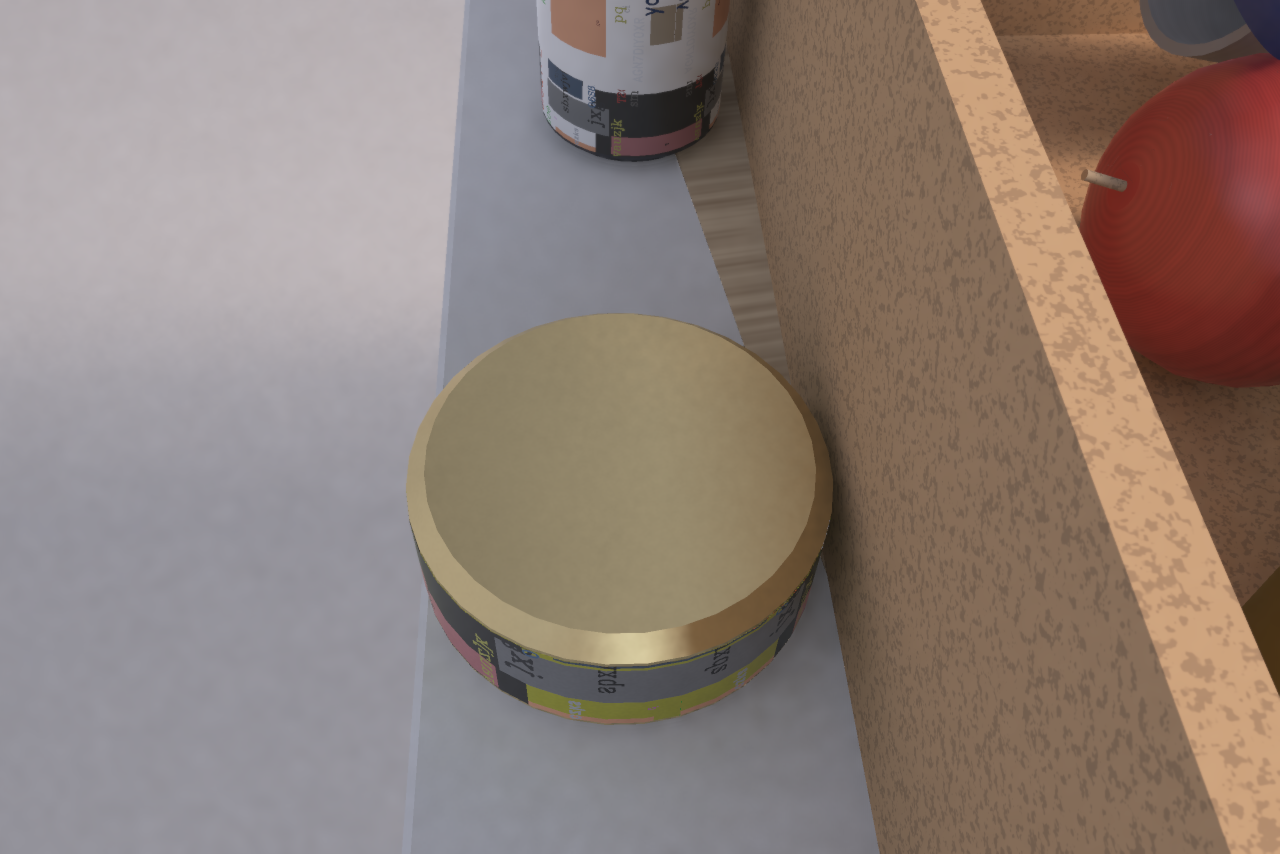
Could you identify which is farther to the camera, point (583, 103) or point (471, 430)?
point (583, 103)

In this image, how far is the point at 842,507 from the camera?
9.25 inches

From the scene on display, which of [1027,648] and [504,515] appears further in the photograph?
[504,515]

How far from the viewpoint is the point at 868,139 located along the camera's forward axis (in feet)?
0.671

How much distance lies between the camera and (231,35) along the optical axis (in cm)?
138.2

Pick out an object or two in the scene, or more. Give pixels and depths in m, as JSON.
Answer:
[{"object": "can", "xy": [619, 515], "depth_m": 0.218}]

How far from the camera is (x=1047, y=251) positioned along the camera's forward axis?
142mm

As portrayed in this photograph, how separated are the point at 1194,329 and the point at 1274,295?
0.057 feet

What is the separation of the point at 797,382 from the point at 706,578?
0.263ft

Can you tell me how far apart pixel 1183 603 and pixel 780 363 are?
18.0cm

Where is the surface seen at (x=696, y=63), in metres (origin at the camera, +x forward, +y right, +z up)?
(0.310, 0.015, 0.098)

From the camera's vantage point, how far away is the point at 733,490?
22.3 cm

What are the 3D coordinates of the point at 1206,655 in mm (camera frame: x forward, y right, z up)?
(109, 54, -22)

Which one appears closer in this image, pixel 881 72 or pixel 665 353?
pixel 881 72

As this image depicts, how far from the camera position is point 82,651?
893mm

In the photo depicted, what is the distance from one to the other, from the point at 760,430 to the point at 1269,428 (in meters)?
0.134

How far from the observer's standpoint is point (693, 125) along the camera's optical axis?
32.6 centimetres

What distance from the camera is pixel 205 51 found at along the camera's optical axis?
53.60 inches
